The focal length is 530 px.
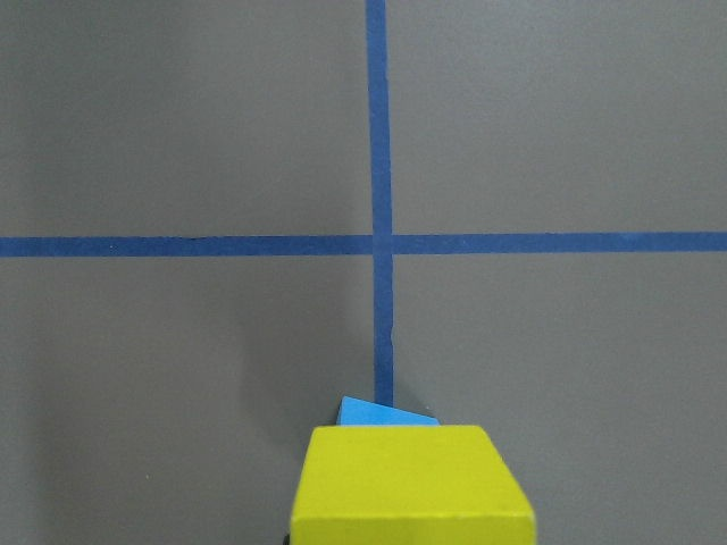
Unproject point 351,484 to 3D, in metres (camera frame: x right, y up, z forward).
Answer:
(-0.003, -0.050, 0.125)

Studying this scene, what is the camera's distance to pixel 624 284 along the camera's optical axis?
270mm

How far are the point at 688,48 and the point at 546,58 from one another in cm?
7.3

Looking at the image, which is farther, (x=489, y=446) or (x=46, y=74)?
(x=46, y=74)

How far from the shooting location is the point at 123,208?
0.27m

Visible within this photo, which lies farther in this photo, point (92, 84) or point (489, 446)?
point (92, 84)

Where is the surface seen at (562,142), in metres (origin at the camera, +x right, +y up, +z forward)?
(0.101, 0.067, 0.267)

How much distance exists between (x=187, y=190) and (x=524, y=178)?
6.72 inches

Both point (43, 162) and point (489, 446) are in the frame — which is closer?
point (489, 446)

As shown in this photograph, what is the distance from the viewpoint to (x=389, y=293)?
27.0 centimetres

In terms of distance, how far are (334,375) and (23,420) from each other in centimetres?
16.3

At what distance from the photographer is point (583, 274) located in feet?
0.89

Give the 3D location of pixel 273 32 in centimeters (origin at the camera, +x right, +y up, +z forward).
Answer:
(-4.5, 12.2, 26.4)

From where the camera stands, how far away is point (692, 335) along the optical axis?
0.27 metres

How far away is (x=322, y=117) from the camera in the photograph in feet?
0.87

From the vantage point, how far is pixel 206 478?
0.27 m

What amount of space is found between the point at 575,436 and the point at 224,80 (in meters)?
0.26

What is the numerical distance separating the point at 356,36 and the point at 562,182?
128mm

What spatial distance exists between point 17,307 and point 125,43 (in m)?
0.14

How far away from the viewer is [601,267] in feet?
0.89

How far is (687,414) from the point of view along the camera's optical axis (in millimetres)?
273
